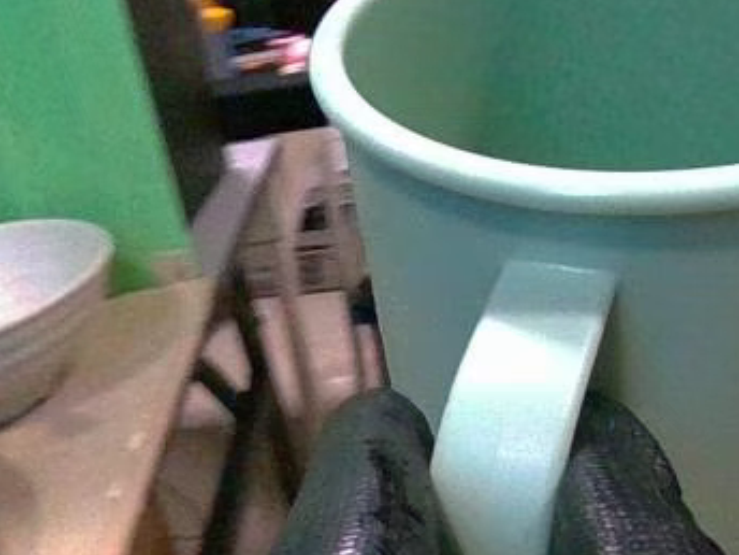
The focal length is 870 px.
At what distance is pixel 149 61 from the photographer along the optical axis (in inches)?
18.93

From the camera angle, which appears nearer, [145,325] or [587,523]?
[587,523]

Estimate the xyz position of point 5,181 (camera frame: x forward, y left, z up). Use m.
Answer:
(0.497, 0.200, 0.052)

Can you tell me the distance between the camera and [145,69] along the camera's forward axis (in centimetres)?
47.3

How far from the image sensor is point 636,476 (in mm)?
71

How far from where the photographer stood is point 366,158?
9.6 centimetres

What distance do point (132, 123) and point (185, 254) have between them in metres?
0.08

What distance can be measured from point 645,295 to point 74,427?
37.2 centimetres

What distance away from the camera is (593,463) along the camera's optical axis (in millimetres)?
73

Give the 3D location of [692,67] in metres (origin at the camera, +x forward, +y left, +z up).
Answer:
(0.139, -0.051, 0.033)

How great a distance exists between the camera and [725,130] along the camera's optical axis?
14.1 centimetres

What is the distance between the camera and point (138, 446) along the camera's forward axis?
39.2 cm

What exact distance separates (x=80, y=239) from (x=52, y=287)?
0.03m

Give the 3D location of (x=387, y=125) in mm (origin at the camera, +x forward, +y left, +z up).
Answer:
(91, -2, 15)

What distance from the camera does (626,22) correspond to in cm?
13.9

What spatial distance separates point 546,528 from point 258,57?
929mm

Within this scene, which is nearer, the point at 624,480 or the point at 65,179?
the point at 624,480

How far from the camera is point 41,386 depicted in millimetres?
408

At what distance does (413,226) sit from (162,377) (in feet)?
1.21
